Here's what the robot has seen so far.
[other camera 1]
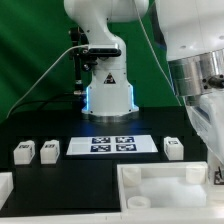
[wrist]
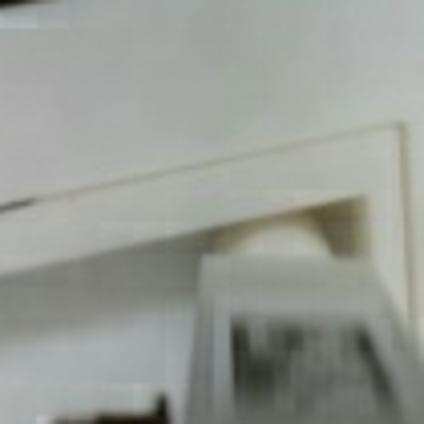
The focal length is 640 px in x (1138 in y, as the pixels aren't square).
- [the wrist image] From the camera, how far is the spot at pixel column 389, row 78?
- About 11.7 centimetres
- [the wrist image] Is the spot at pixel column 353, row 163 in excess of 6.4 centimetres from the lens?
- Yes
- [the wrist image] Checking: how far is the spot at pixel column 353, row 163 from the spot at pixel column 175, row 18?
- About 3.7 centimetres
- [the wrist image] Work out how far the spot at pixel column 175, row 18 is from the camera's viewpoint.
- About 11.7 centimetres
